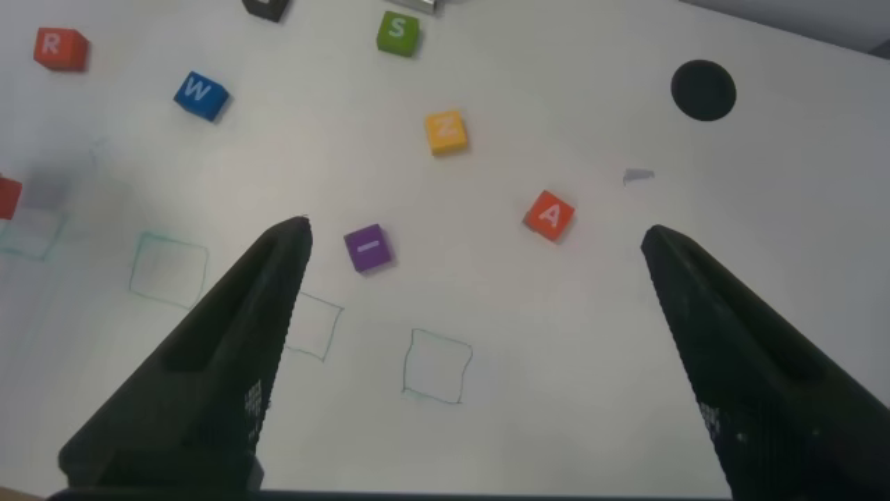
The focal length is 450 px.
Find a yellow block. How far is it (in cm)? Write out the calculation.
Location: (445, 131)
Edges: (443, 112), (450, 153)
Size in pixels = sqrt((450 - 443)^2 + (153 - 112)^2) = 42 px
Physical size ≈ 3.4 cm
Distance from the camera = focal length * physical size / size in pixels = 450 * 3.4 / 42 = 36.4 cm
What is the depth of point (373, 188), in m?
0.377
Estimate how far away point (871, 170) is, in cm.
39.7
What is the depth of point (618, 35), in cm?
40.7
